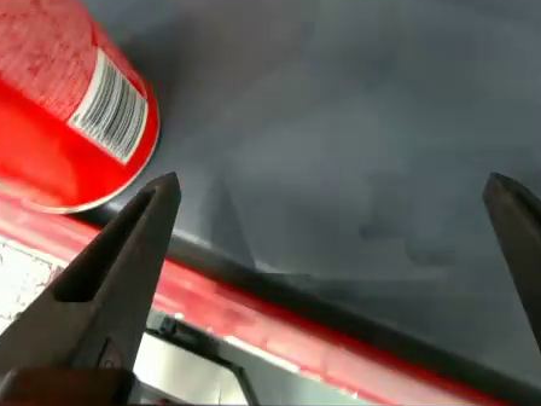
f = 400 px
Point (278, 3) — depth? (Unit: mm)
I'd say 179 millimetres.
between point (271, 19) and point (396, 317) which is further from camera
It's point (271, 19).
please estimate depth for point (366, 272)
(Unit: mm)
143 millimetres.
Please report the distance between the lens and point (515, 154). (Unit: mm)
149 millimetres from the camera.
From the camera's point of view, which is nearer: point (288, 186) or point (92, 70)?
Pretty sure it's point (92, 70).
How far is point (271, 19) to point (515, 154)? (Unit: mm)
They're about 118 millimetres apart.
